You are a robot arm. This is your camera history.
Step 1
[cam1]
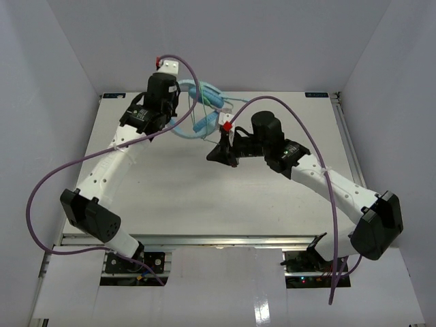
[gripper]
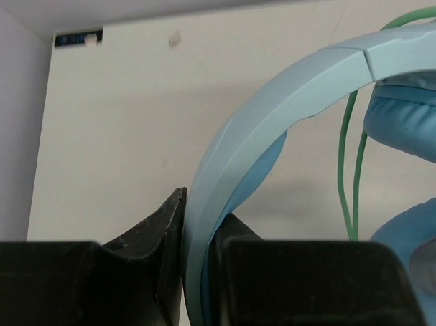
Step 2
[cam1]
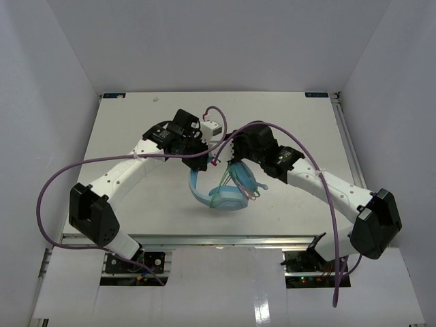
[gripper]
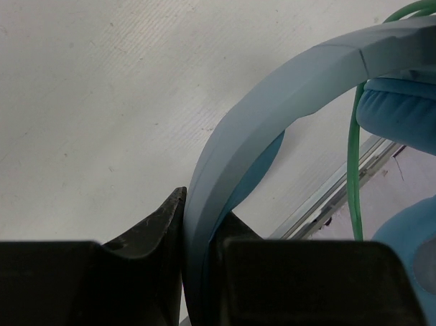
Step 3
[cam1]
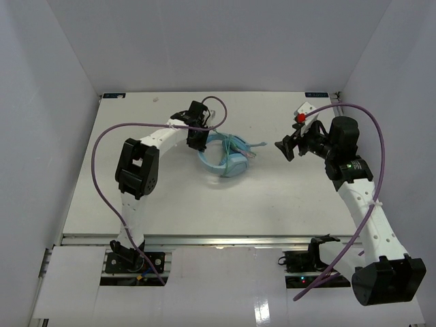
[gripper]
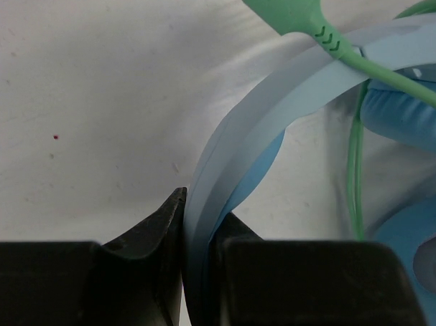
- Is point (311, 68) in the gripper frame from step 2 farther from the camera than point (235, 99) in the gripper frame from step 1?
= Nope
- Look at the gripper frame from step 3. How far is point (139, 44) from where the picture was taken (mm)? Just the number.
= 135
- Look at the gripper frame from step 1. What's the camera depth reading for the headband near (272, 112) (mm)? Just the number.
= 83
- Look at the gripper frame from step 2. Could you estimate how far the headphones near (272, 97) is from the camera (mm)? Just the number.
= 87
